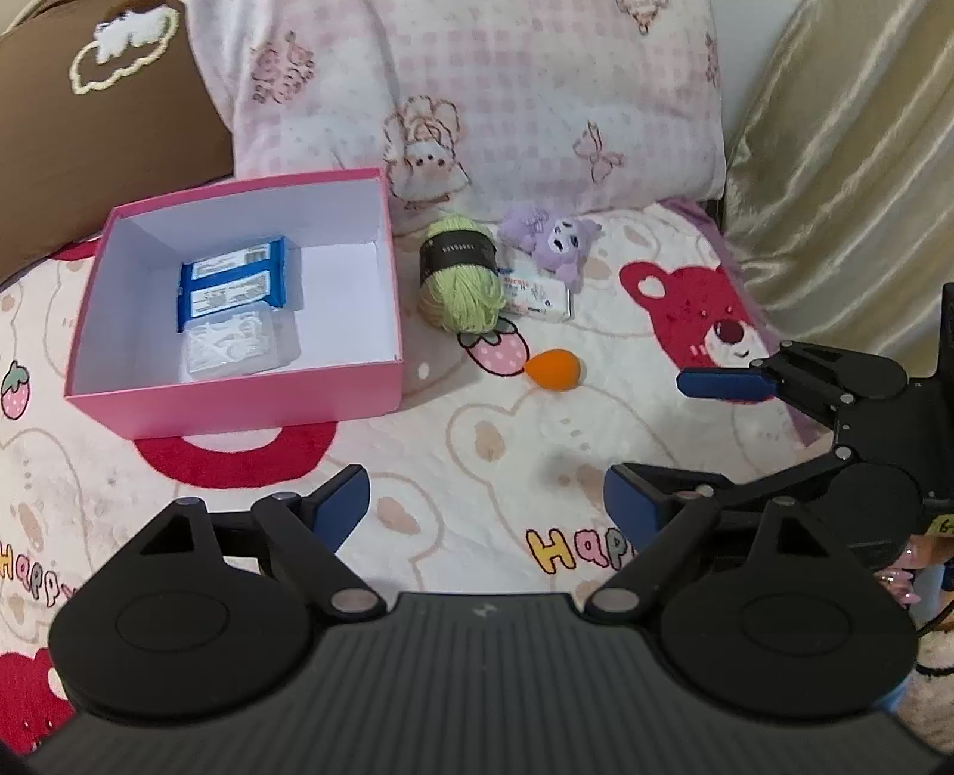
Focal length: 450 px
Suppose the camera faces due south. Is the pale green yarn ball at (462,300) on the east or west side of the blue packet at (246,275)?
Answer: west
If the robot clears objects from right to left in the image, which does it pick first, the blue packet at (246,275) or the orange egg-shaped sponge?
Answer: the orange egg-shaped sponge
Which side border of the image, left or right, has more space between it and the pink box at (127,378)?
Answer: right
